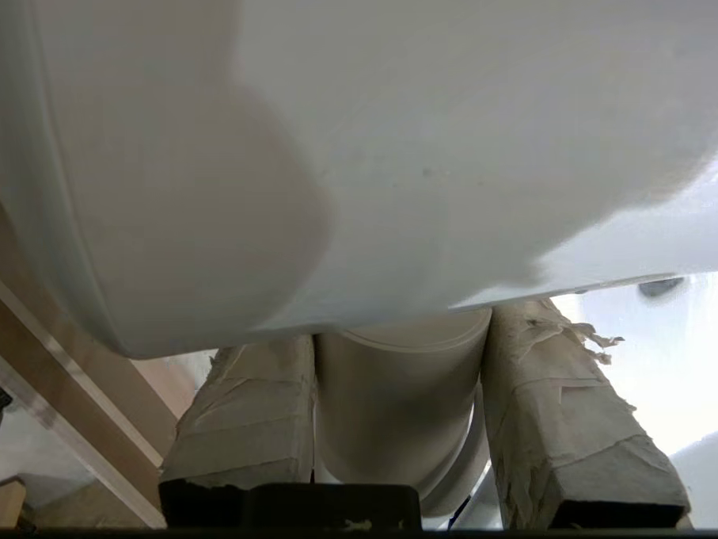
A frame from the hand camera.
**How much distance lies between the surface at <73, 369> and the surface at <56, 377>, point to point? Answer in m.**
0.040 metres

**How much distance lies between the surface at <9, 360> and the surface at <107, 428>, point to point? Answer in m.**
0.193 metres

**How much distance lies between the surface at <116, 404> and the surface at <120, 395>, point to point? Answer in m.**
0.022 metres

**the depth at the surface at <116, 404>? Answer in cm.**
79.9 centimetres

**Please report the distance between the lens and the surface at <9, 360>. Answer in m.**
0.626 metres

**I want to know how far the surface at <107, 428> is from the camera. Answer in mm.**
761 millimetres

